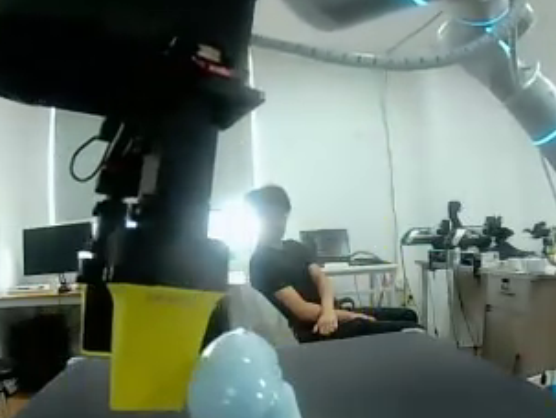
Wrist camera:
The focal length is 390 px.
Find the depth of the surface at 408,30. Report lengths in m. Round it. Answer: 2.75 meters
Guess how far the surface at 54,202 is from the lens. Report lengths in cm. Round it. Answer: 264 centimeters
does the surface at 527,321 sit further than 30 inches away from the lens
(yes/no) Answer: yes
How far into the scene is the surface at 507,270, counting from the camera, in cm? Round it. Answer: 164 centimeters
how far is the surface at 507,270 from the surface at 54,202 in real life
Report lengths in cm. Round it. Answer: 304 centimeters
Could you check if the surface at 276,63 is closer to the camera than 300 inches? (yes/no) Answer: yes
